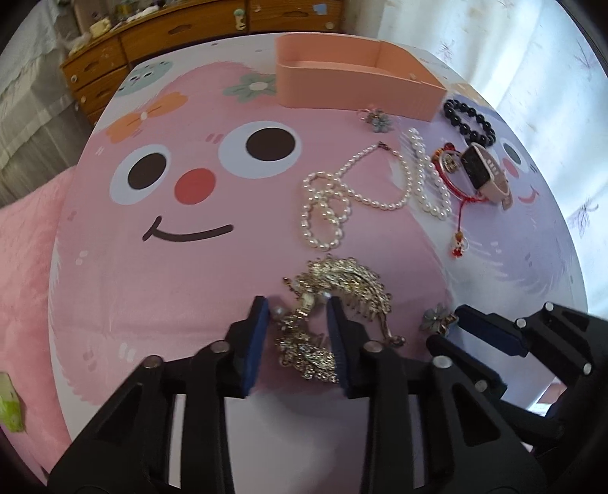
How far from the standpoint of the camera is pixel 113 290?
0.416 ft

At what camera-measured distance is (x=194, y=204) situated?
15.7cm

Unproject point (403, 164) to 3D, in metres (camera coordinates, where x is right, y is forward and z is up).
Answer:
(0.092, 0.183, 0.065)

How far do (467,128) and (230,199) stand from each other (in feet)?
0.918

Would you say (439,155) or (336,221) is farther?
(439,155)

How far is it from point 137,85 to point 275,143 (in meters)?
0.293

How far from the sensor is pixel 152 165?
6.79 inches

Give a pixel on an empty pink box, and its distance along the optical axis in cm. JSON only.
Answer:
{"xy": [357, 87], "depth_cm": 18.4}

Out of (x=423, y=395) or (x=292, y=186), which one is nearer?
(x=423, y=395)

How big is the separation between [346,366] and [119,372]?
0.487 ft

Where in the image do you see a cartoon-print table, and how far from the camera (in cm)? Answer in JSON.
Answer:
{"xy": [114, 288], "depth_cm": 12.7}

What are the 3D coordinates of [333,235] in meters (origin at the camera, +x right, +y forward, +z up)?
(0.023, 0.152, 0.002)

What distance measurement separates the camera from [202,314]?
12.7 centimetres

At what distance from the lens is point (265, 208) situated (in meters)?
0.158

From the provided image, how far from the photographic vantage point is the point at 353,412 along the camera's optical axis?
10.7 cm

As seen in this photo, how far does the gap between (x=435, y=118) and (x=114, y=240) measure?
354 mm

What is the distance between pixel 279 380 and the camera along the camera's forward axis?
11.5cm

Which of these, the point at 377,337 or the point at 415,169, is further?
the point at 415,169

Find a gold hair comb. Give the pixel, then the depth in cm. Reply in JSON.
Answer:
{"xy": [345, 277], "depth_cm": 14.0}

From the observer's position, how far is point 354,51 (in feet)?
0.791
